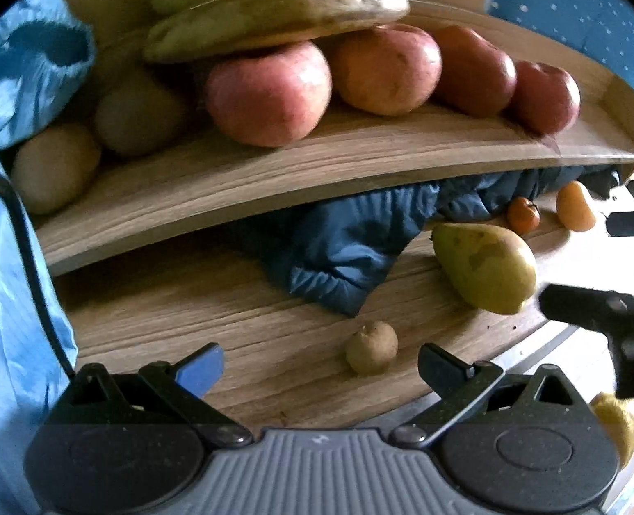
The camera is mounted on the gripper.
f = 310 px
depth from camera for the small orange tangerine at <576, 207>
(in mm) It's 192 millimeters away.
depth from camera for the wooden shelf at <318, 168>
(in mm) It's 147 millimeters away.
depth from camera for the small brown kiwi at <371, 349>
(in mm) It's 144 millimeters away.
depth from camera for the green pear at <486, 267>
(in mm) It's 148 millimeters away.
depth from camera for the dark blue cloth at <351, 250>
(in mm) It's 171 millimeters away.
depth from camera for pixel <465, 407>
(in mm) It's 65 millimeters away.
